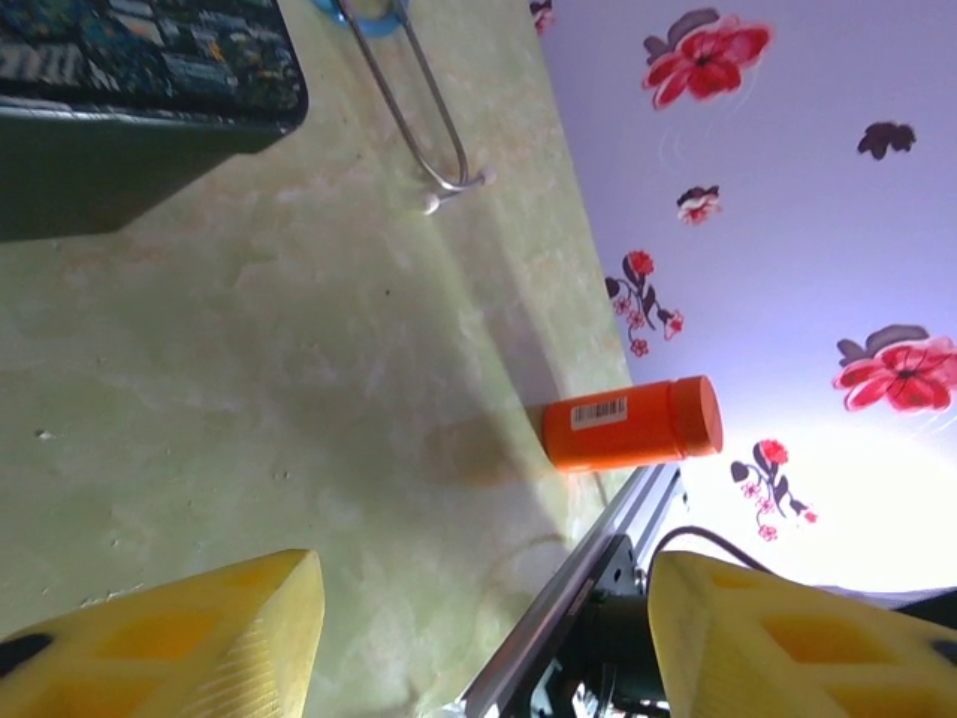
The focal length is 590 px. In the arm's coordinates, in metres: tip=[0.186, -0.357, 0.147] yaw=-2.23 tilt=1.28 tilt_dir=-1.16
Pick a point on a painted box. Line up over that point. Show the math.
Painted box: at (127, 96)
Spot straight below the gripper: (81, 584)
Error right in the picture ~ -0.058 m (measured in the arm's xy plane; from this camera angle, the point appears right of the landing spot)
Error up in the picture ~ 0.075 m
Picture right, in the arm's axes = (cos(yaw), sin(yaw)) = (cos(-2.23), sin(-2.23)) = (-0.612, -0.790)
Picture up, in the arm's axes = (-sin(yaw), cos(yaw)) = (0.790, -0.612)
Move = error right * picture right + error up * picture up = -0.058 * (-0.612, -0.790) + 0.075 * (0.790, -0.612) = (0.095, 0.000) m
Goal = tip + move = (0.186, -0.357) + (0.095, 0.000) = (0.281, -0.357) m
Distance to move = sqrt(0.095**2 + 0.000**2) = 0.095 m
Lined up before the move (within 0.02 m)? 0.095 >= 0.02, so no
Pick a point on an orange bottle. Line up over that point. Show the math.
Orange bottle: at (663, 422)
Spot straight below the gripper: (81, 584)
Error right in the picture ~ 0.260 m
Error up in the picture ~ 0.117 m
Picture right, in the arm's axes = (cos(yaw), sin(yaw)) = (cos(-2.23), sin(-2.23)) = (-0.612, -0.790)
Picture up, in the arm's axes = (-sin(yaw), cos(yaw)) = (0.790, -0.612)
Move = error right * picture right + error up * picture up = 0.260 * (-0.612, -0.790) + 0.117 * (0.790, -0.612) = (-0.067, -0.277) m
Goal = tip + move = (0.186, -0.357) + (-0.067, -0.277) = (0.119, -0.634) m
Distance to move = sqrt((-0.067)**2 + (-0.277)**2) = 0.285 m
Lined up before the move (within 0.02 m)? 0.285 >= 0.02, so no
